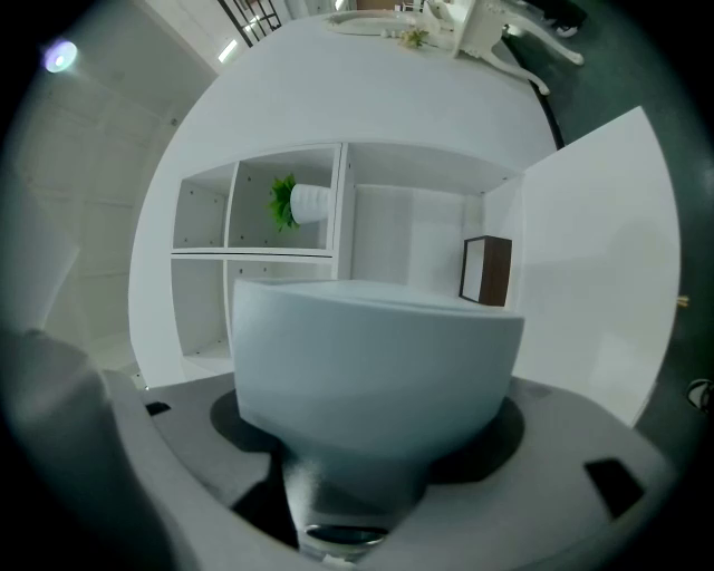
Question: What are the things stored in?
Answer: A white cabinet with shelves

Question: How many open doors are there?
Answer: One

Question: Not the pixel distance, the real one: how far is the dark brown upright block at x=486, y=271 from pixel x=405, y=201, in cm?
Answer: 37.9

Question: Which is closer to where the photo was taken from, pixel x=479, y=155 or pixel x=213, y=264?
Answer: pixel x=479, y=155

Question: Guess how far the dark brown upright block at x=486, y=271 is from the lens. In cm, please.
Answer: 41.1

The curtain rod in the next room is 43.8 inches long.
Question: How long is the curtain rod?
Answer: 43.8 inches

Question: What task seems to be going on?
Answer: The gripper seems to be reaching toward the shelves to pick up or place an item.

Question: In terms of distance from the camera, by what margin does pixel x=251, y=195 exceed pixel x=334, y=228, in cm?
Answer: 8.6

